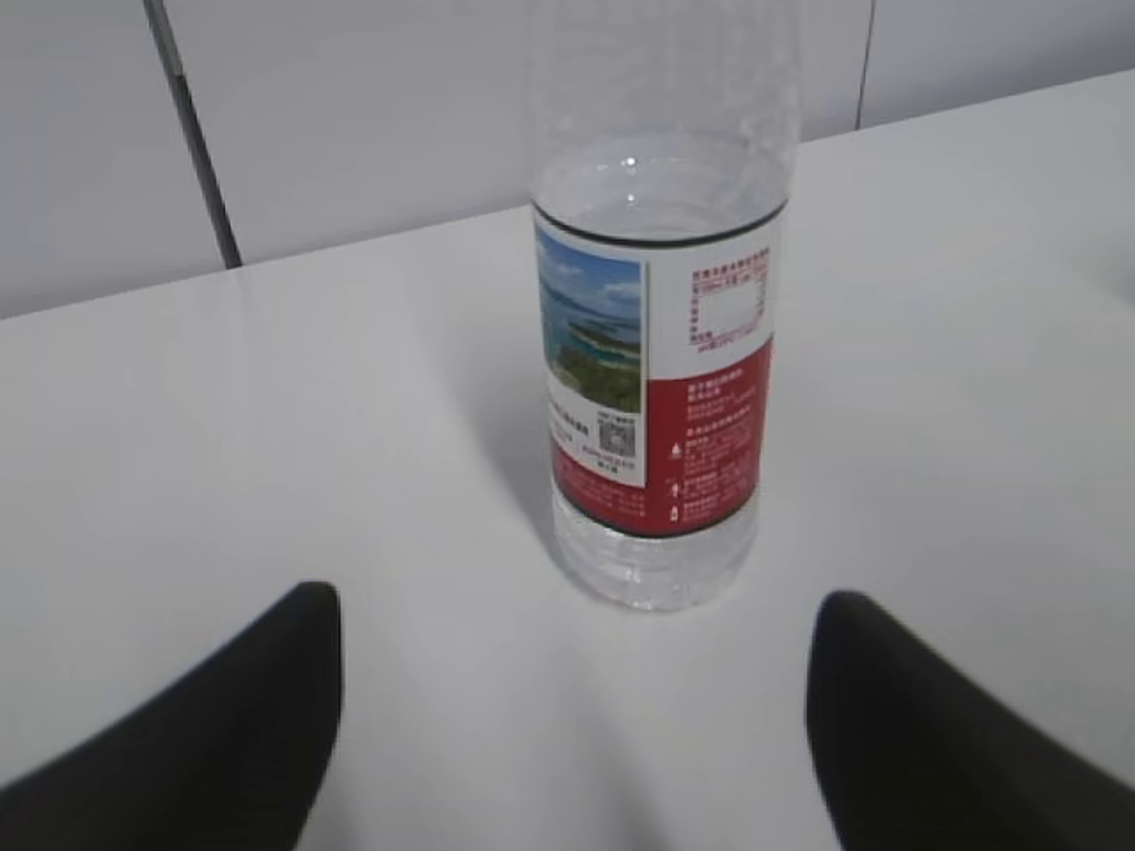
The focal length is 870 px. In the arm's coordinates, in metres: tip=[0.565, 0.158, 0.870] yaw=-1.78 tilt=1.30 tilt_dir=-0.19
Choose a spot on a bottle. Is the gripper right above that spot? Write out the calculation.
Bottle: pixel (657, 373)
Spot straight below the gripper: below the picture
Gap right in the picture ≈ 0.016 m
Gap up in the picture ≈ 0.087 m
Picture right, in the arm's axes = (cos(yaw), sin(yaw)) = (cos(-1.78), sin(-1.78)) = (-0.208, -0.978)
Picture up, in the arm's axes = (-sin(yaw), cos(yaw)) = (0.978, -0.208)
Move = gap right × picture right + gap up × picture up = 0.016 × (-0.208, -0.978) + 0.087 × (0.978, -0.208) = (0.082, -0.034) m
New position = tip + move = (0.565, 0.158) + (0.082, -0.034) = (0.647, 0.124) m
Length of the move = √(0.082² + (-0.034)²) = 0.089 m
Lined up (within 0.02 m)? 0.089 ≥ 0.02, so no
